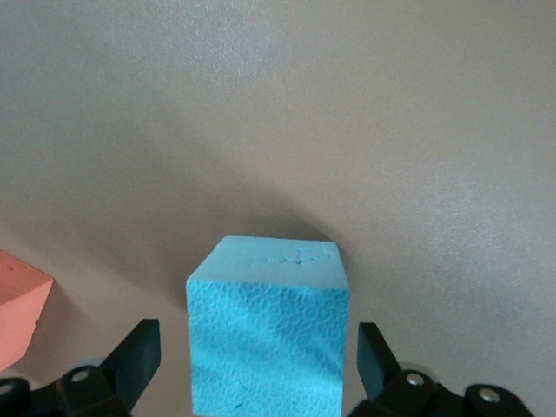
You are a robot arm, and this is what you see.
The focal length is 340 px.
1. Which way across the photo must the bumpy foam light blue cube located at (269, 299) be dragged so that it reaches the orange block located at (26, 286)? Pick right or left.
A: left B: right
A
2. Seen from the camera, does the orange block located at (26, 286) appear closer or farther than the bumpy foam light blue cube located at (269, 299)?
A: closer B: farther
B
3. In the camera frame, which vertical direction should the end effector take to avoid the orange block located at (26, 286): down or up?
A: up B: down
B
